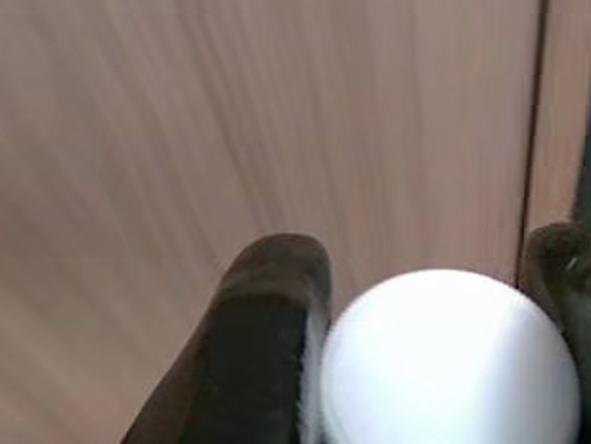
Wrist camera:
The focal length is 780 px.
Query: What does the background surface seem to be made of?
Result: Wood or wood-effect laminate
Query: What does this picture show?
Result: A smooth, rounded white object sits between two dark gripper fingers, with a wood-grain surface behind them.
Query: camera to the surface at x=222, y=127 distance pls
Answer in cm.
Result: 28.1
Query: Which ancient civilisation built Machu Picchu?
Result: Machu Picchu was built by the Inca.
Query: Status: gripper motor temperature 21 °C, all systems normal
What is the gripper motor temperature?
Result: 21 °C
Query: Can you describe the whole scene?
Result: Two dark gripper fingers reach in from the bottom of the view, with a rounded white object between them. Behind them is a light brownish surface with a streaky wood grain, and a dark line runs down it near the right side. The picture is rather blurry.
